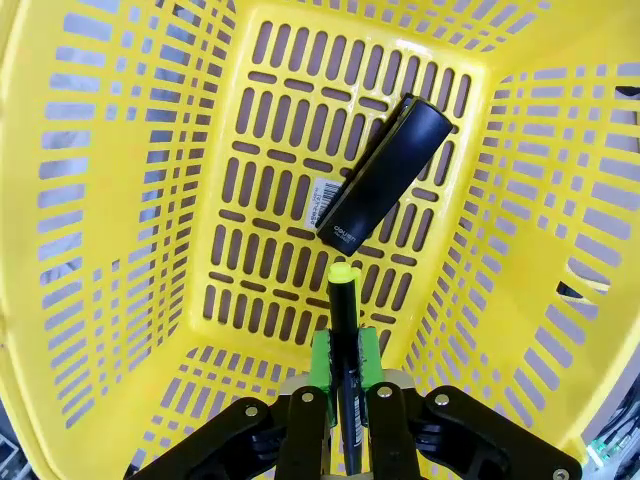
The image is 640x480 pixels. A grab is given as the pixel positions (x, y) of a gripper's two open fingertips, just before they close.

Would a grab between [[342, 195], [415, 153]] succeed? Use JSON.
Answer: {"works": false, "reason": "too_narrow"}

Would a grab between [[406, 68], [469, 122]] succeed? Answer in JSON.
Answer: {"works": false, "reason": "slips"}

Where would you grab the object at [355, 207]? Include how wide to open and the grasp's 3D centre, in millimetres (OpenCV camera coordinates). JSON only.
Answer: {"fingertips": [[348, 150], [410, 194]], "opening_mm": 52, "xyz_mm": [42, -48, 239]}

